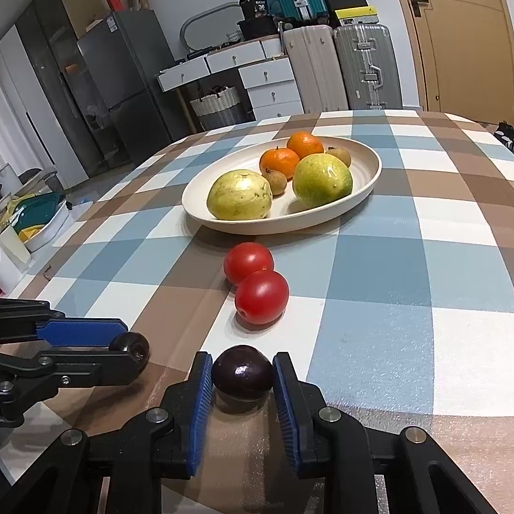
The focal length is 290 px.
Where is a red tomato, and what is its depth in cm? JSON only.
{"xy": [262, 295], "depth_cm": 15.3}
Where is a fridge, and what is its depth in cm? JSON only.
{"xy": [148, 124], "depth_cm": 195.9}
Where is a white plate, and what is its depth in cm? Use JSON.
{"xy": [278, 219], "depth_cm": 19.3}
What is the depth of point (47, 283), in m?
0.31
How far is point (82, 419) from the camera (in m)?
0.15
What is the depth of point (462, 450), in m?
0.08
